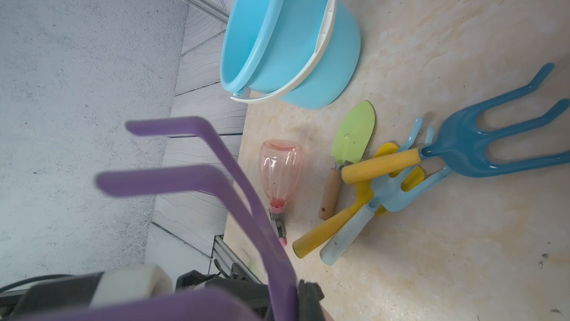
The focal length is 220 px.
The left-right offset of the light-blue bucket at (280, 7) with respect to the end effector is 1.7 centimeters to the left.
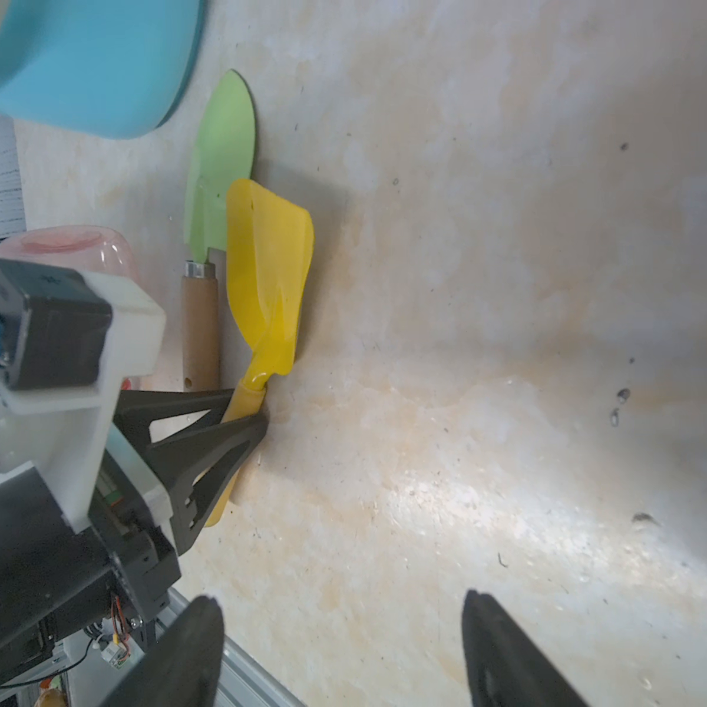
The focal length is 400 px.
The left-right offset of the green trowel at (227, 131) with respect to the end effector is 6.8 centimeters to the left.
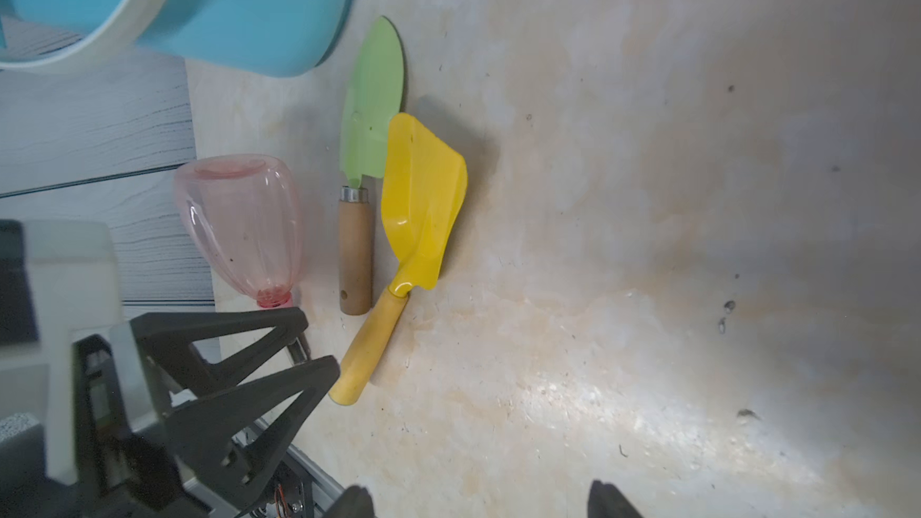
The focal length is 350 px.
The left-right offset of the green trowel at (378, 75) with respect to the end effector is 6.9 centimeters to the left.
